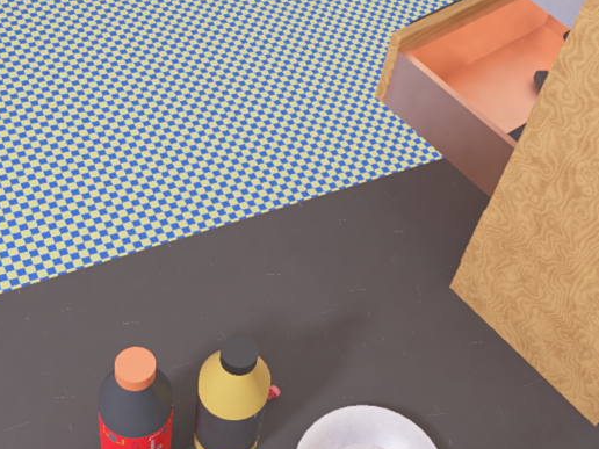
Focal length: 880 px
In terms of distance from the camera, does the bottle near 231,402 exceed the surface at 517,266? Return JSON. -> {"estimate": false}
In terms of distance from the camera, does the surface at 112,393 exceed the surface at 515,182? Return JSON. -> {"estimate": false}
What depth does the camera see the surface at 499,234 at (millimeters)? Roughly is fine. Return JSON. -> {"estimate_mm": 848}
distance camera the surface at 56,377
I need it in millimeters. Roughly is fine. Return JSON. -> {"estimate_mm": 822}
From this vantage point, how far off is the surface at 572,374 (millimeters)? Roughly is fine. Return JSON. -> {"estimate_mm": 857}
